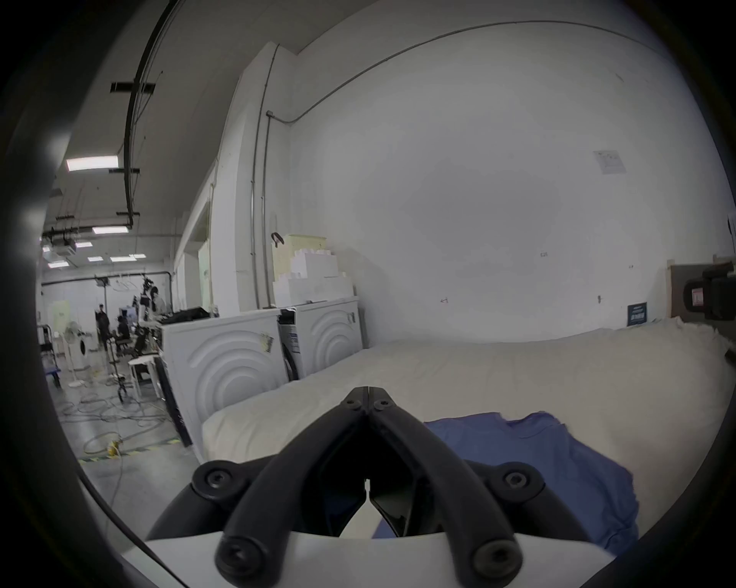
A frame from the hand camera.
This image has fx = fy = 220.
> Give me the direct distance from the surface at x=388, y=232 to the surface at x=178, y=260.
(A) 201.9 inches
(B) 100.7 inches
A
> I'd like to know which is nearer the camera: the surface at x=178, y=260 or the surface at x=331, y=367.
(A) the surface at x=331, y=367
(B) the surface at x=178, y=260
A
> The surface at x=530, y=286 and the surface at x=356, y=245: which one is nearer to the camera?
(A) the surface at x=356, y=245
(B) the surface at x=530, y=286
B
> From the viewpoint of this shot, is the surface at x=502, y=136 under 28 inches away?
(A) No
(B) Yes
A
> From the camera, how far is the surface at x=388, y=232?
(A) 59.2 inches
(B) 28.0 inches
(C) 86.1 inches
(D) 40.7 inches
A
> From where this photo was taken, how far away is the surface at x=533, y=334?
(A) 39.3 inches
(B) 19.9 inches
A
> How far is the surface at x=502, y=136 to the surface at x=356, y=245?
(A) 52.4 inches
(B) 108.6 inches
(C) 75.5 inches
A
